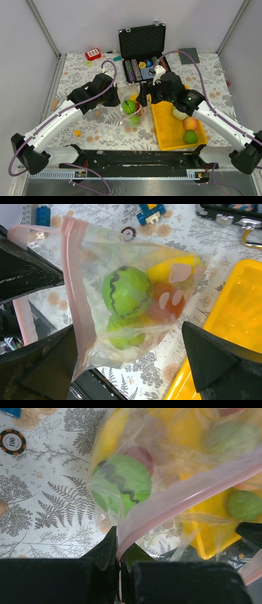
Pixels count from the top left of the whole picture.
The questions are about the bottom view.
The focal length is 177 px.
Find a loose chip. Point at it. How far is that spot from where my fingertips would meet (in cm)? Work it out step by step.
Where the fingertips would meet: pixel (118, 529), depth ≈ 14.9 cm
Loose chip: pixel (12, 440), depth ≈ 28.3 cm
Forward = object depth - fingertip depth = 28.3 - 14.9 = 13.4 cm
Right of the fingertips ≈ -17.5 cm
Down from the fingertips ≈ -12.8 cm
Straight-line distance = √(forward² + right² + down²) = √(13.4² + (-17.5)² + (-12.8)²) = 25.5 cm
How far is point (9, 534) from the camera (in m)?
0.306
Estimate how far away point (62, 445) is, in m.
0.310
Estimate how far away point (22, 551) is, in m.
0.317
